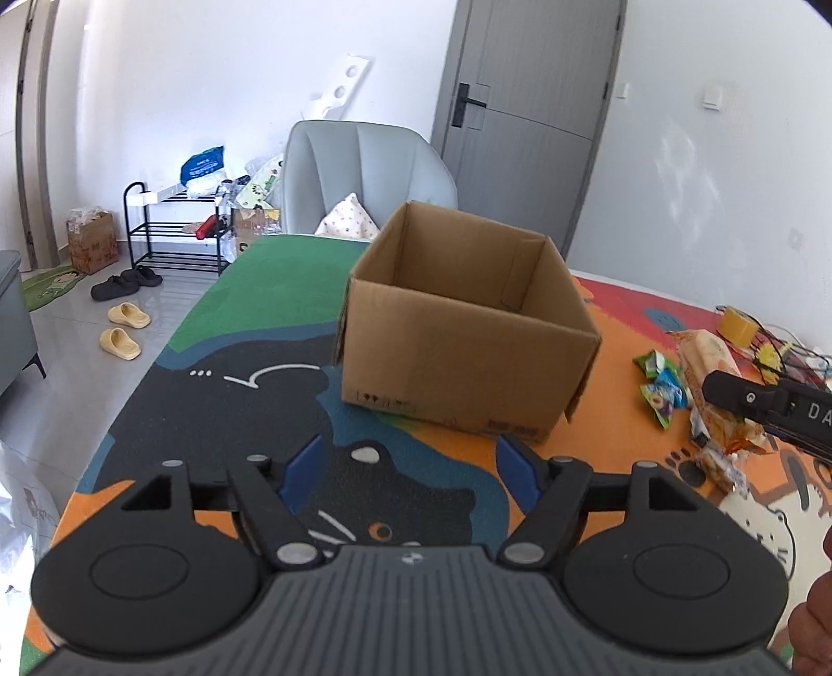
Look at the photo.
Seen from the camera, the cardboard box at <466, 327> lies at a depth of 21.0 centimeters.
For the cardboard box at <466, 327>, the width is 14.9 centimeters.
